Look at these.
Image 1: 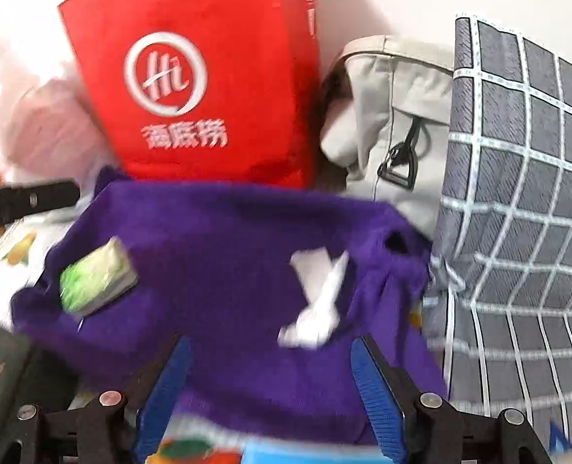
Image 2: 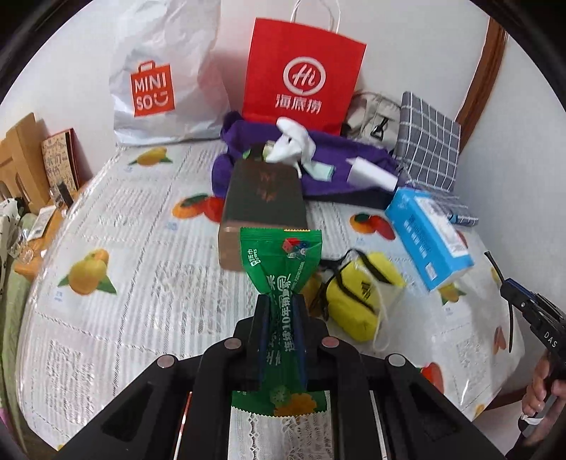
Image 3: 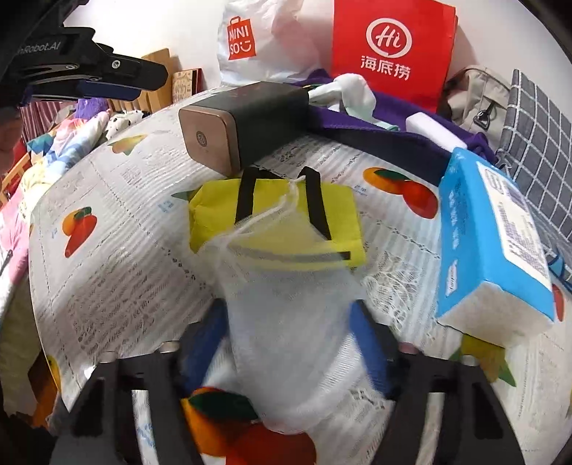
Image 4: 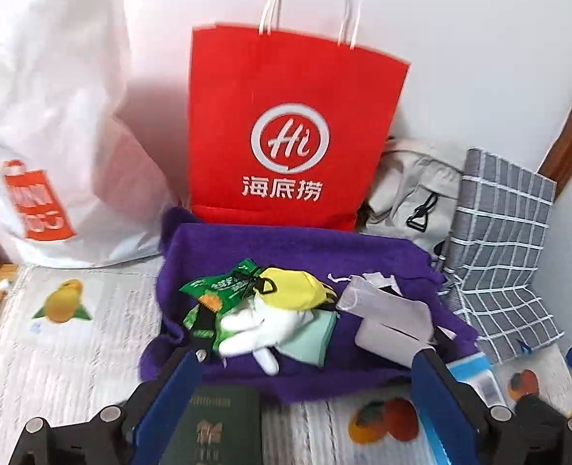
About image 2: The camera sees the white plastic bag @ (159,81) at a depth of 237mm.
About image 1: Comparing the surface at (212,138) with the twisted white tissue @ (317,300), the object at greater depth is the surface at (212,138).
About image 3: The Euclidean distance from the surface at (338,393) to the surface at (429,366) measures 55mm.
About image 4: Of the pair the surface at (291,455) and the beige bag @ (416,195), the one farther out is the beige bag @ (416,195).
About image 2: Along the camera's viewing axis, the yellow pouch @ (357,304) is 191mm out.
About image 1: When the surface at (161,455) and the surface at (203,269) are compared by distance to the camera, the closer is the surface at (161,455).
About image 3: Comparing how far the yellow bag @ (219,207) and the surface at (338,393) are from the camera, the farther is the yellow bag @ (219,207).
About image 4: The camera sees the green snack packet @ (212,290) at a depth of 295mm.
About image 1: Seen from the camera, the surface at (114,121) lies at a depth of 284mm.
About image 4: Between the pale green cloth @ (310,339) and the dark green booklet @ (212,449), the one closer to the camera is the dark green booklet.
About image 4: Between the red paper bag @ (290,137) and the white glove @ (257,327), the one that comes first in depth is the white glove.
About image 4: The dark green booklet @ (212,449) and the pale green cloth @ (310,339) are 163mm apart.
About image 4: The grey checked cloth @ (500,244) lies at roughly 372mm from the camera.
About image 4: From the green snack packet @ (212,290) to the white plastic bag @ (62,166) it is 196mm.
